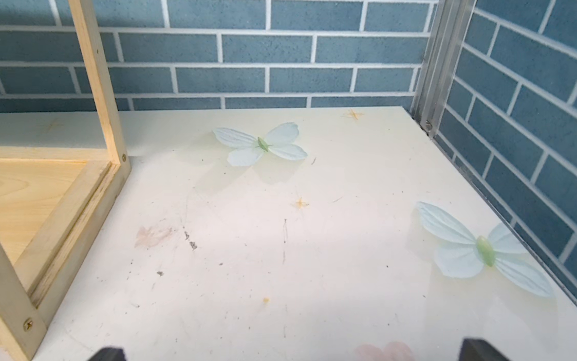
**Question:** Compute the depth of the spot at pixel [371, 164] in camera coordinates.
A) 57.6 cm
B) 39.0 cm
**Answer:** B

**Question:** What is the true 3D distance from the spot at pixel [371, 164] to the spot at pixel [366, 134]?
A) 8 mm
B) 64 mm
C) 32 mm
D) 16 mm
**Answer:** B

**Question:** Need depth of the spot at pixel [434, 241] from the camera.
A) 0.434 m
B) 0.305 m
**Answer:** B

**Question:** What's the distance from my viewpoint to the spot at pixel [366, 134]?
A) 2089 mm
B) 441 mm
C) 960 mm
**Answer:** B

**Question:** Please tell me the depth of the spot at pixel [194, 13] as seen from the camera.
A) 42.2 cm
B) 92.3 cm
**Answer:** A

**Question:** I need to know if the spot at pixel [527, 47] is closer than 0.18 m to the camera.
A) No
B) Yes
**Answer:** A

